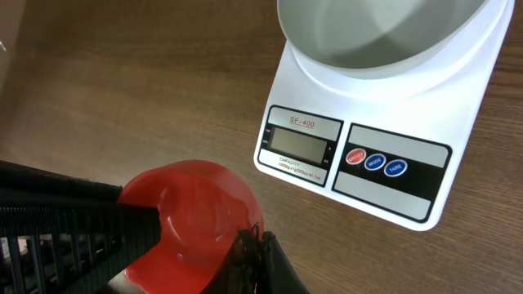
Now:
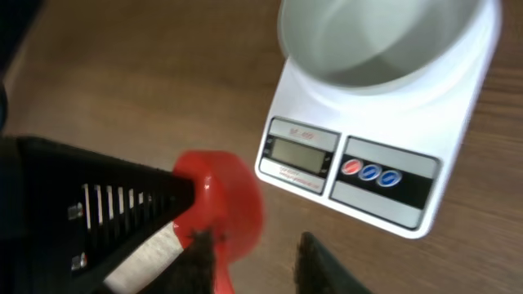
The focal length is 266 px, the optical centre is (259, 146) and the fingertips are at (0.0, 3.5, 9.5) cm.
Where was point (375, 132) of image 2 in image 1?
[380, 120]
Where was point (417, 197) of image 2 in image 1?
[425, 187]
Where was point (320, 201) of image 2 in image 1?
[323, 193]
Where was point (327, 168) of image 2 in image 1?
[329, 158]
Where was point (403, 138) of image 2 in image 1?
[410, 125]
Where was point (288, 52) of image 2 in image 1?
[285, 35]
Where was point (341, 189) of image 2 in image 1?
[345, 179]
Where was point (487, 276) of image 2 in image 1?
[500, 269]
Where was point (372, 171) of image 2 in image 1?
[377, 161]
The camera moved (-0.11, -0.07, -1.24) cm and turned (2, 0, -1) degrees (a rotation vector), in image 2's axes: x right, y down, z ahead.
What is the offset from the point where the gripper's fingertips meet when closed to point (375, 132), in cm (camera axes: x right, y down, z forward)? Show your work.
Same point in image 1: (380, 120)
Lens distortion: small
With the camera's turn undone = (380, 120) rotated by (-2, 0, 1) degrees = (380, 131)
Shift in x = 380 − 375 = 5 px, too small to triangulate
Estimated depth ≈ 20.8 cm
Right of the camera = (x − centre x) × depth ÷ focal length = (375 − 259) × 20.8 ÷ 266 = 9.1 cm
Down from the camera = (y − centre y) × depth ÷ focal length = (132 − 146) × 20.8 ÷ 266 = -1.1 cm
From the fingertips = (right, down, depth) − fingertips = (9.1, -1.1, 20.8) − (0.0, 3.5, 9.5) = (9.1, -4.6, 11.3) cm
Between the fingers? no
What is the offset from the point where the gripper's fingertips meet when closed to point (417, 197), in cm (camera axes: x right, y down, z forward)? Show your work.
Same point in image 1: (425, 187)
Lens distortion: small
With the camera's turn undone = (425, 187) rotated by (-2, 0, 1) degrees = (425, 199)
Shift in x = 425 − 417 = 8 px, too small to triangulate
Estimated depth ≈ 19.0 cm
Right of the camera = (x − centre x) × depth ÷ focal length = (417 − 259) × 19.0 ÷ 266 = 11.3 cm
Down from the camera = (y − centre y) × depth ÷ focal length = (197 − 146) × 19.0 ÷ 266 = 3.6 cm
From the fingertips = (right, down, depth) − fingertips = (11.3, 3.6, 19.0) − (0.0, 3.5, 9.5) = (11.3, 0.1, 9.5) cm
Between the fingers? no
